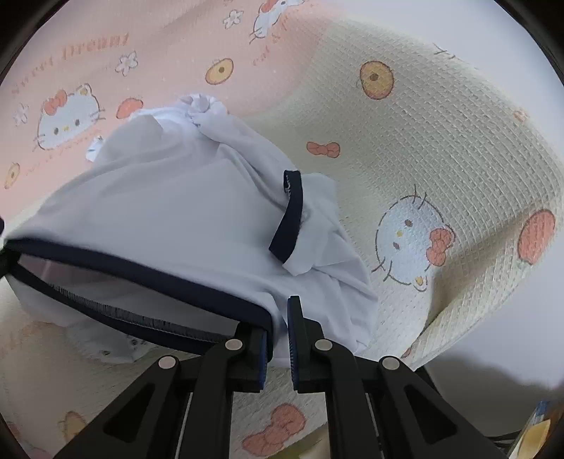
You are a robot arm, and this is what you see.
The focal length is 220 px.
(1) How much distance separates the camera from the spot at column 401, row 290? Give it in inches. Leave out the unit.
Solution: 9.0
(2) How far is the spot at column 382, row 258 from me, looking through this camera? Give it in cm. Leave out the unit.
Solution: 24.4
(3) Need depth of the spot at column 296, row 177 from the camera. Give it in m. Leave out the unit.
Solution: 0.218
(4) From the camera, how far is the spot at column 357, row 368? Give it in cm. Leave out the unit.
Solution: 6.2
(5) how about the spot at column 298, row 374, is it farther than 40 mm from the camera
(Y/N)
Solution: Y
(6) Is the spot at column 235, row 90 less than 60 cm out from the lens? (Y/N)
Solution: Y
